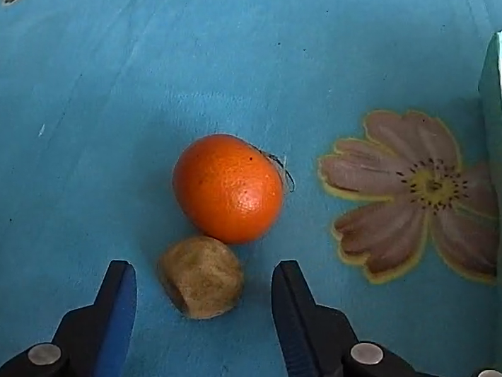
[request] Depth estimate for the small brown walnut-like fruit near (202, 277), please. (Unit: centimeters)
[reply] I'd say 11.7 centimeters.
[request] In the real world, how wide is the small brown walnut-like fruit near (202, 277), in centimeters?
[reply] Roughly 2.3 centimeters.
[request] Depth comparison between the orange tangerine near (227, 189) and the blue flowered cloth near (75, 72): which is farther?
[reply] Farther: the blue flowered cloth
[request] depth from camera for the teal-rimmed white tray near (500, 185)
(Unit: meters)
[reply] 0.108 meters or so.
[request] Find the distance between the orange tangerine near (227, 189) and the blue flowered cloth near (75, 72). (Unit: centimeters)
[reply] Just about 12.5 centimeters.
